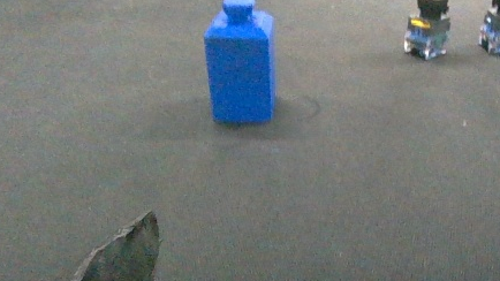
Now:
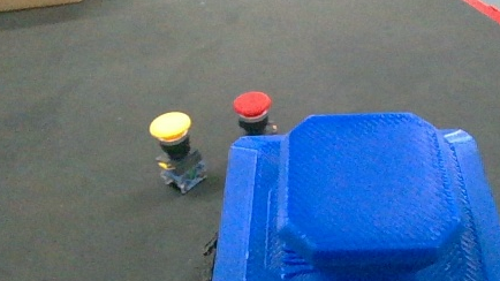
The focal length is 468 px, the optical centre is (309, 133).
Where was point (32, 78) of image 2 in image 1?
out of view
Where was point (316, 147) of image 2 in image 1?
moved
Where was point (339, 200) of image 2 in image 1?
out of view
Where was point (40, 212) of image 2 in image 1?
[280, 53]
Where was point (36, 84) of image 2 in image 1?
out of view
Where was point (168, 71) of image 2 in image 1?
out of view
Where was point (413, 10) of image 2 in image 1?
out of view
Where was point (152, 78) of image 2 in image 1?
out of view
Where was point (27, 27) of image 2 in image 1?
out of view
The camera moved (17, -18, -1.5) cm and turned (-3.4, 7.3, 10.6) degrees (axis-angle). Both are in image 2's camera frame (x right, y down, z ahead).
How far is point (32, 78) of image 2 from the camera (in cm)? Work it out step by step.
Same point in image 1: out of view, so can't triangulate
Depth ≈ 74.7 cm
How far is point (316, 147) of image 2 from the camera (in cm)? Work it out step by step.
Same point in image 1: it moved, so can't triangulate
Depth ≈ 7.0 cm
